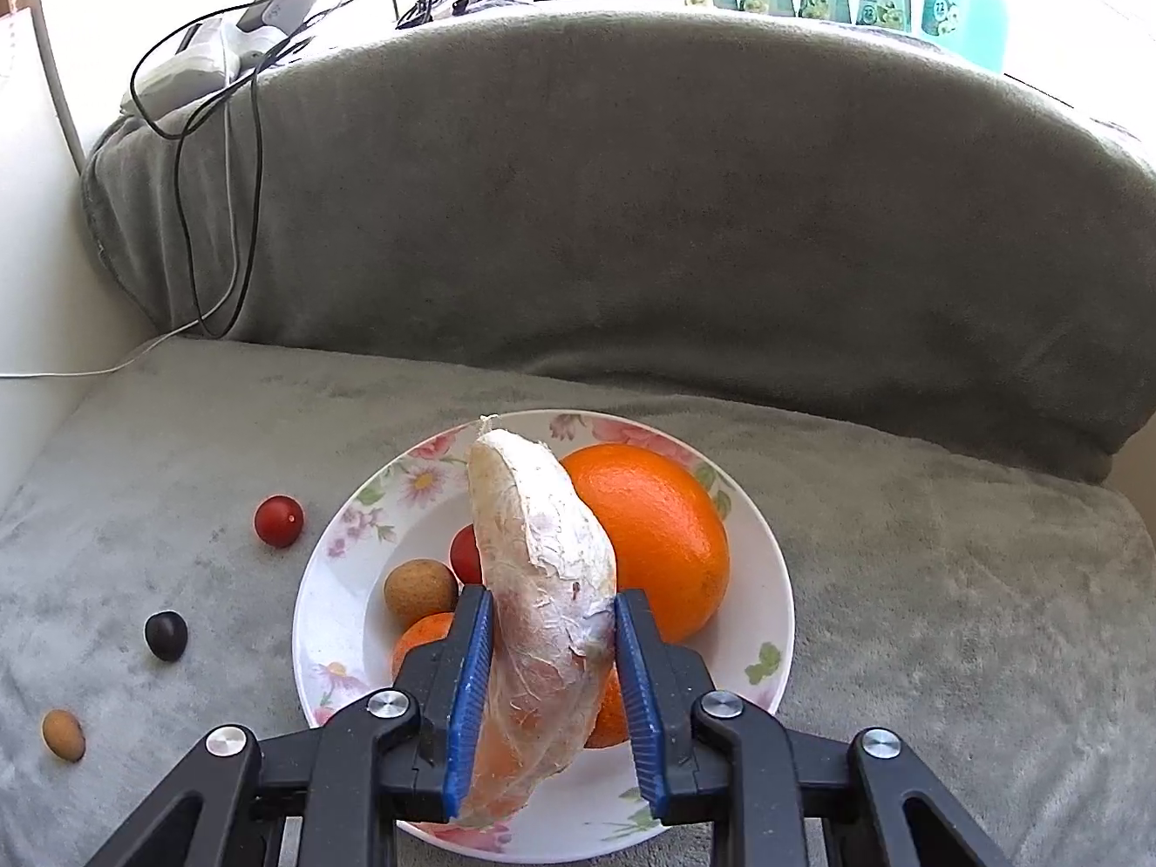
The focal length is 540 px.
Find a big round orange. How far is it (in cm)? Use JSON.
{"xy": [658, 540], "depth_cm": 15.7}
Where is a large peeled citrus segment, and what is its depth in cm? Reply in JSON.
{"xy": [540, 605], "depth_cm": 10.9}
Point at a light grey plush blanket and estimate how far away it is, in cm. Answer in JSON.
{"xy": [937, 614], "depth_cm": 18.1}
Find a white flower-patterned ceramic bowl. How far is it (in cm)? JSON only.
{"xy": [763, 605], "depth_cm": 17.3}
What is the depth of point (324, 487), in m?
0.264
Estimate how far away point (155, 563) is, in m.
0.241
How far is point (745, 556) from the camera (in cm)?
18.7
